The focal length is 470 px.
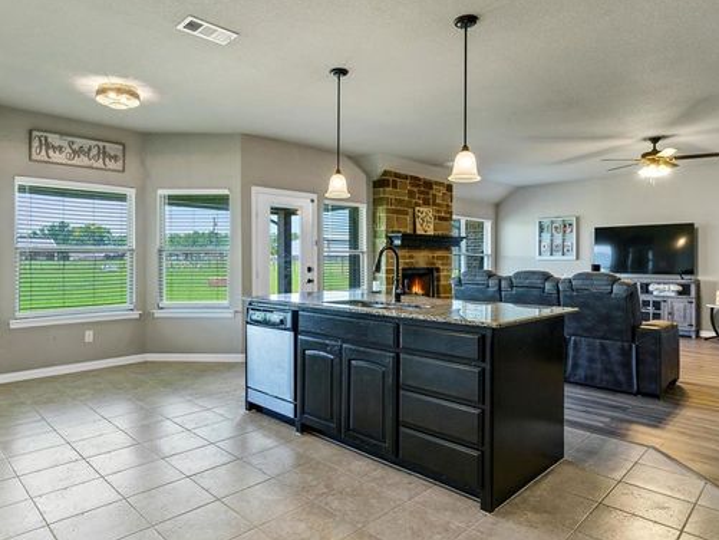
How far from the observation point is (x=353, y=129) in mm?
5377

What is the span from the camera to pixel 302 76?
148 inches

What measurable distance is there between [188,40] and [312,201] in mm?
3125

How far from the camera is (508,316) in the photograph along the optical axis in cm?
255

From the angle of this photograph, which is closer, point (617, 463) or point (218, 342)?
point (617, 463)

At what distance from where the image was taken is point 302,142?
5882 mm

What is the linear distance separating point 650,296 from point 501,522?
681 centimetres

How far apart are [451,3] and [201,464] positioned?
9.99ft

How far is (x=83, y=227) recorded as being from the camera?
4.97 metres

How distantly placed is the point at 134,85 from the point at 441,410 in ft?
11.6

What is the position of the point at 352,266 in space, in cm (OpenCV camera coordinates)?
(-11, -6, 678)

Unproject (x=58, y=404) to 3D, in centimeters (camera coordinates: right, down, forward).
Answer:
(-251, 112, 388)

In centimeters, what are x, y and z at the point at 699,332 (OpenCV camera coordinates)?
(527, 96, 763)

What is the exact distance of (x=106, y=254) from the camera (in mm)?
5134

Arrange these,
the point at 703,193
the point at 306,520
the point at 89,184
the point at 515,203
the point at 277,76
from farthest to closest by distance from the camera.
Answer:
the point at 515,203 > the point at 703,193 > the point at 89,184 > the point at 277,76 > the point at 306,520

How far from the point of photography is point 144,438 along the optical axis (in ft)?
10.5

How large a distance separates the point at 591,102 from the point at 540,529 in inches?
147

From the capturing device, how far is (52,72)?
3575 millimetres

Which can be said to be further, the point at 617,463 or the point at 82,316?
the point at 82,316

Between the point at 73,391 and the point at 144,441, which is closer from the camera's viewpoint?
the point at 144,441

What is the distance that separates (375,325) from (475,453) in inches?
34.2

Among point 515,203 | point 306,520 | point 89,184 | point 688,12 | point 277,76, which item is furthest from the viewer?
point 515,203

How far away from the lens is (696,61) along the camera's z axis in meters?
3.51
